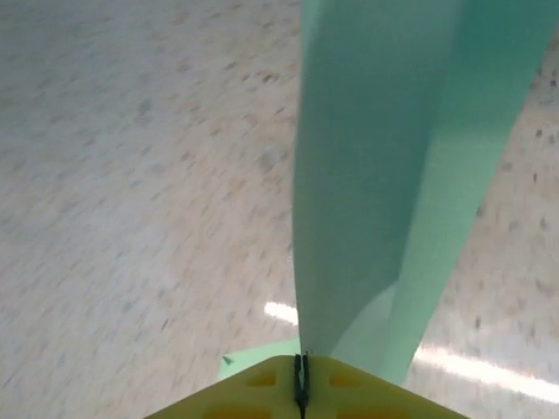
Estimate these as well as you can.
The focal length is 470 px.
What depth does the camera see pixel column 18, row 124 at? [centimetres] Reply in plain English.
About 24.8 cm from the camera.
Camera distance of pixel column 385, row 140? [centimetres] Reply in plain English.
Depth: 16.6 cm.
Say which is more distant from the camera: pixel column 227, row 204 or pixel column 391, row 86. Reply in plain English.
Pixel column 227, row 204 is deeper.
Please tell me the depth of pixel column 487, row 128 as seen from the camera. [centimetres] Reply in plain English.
Close to 15.0 cm.
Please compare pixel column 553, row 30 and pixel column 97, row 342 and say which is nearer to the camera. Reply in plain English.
pixel column 553, row 30
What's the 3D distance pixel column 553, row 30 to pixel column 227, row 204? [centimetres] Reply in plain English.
Around 13.4 cm.
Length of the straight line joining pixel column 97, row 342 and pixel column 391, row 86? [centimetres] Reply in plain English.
About 20.9 cm apart.
